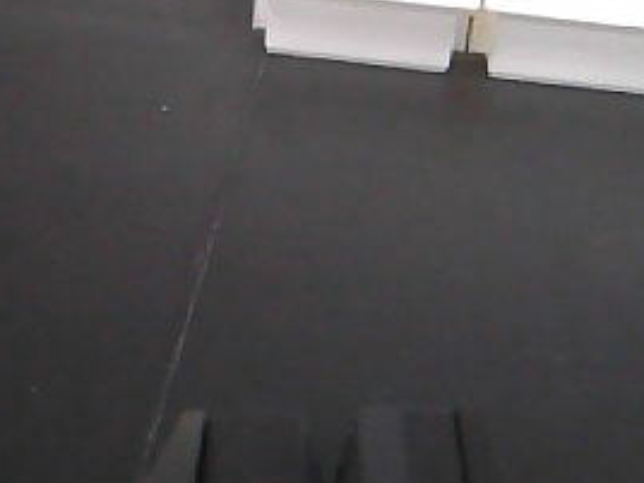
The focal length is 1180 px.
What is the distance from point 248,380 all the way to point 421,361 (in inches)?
2.87

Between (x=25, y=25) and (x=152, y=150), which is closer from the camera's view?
(x=152, y=150)

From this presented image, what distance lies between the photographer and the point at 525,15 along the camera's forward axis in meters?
0.79

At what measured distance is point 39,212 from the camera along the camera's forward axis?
1.854ft

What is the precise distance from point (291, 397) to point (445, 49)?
426mm

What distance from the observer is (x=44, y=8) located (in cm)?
86.4

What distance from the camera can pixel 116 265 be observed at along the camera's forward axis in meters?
0.53

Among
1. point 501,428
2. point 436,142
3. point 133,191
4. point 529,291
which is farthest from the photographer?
point 436,142

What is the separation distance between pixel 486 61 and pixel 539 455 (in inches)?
18.54

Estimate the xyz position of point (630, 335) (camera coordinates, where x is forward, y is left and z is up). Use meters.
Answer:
(0.519, -0.134, -0.041)

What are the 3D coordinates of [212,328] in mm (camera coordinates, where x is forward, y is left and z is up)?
(487, 45, -35)

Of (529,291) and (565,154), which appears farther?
(565,154)

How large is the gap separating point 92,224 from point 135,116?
0.471 feet

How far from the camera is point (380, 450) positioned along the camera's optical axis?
0.10 meters

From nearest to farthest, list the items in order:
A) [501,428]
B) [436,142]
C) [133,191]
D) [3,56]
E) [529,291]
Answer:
[501,428] < [529,291] < [133,191] < [436,142] < [3,56]

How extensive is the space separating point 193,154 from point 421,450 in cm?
55.3

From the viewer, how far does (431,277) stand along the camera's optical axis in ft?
1.79

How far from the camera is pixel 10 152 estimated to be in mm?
623

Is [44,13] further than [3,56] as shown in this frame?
Yes

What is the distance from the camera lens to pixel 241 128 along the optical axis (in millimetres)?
689

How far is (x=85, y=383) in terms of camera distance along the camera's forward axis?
44.4 cm

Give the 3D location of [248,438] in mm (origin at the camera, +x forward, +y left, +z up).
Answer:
(110, 7, -18)

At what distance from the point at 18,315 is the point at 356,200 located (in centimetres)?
19.9
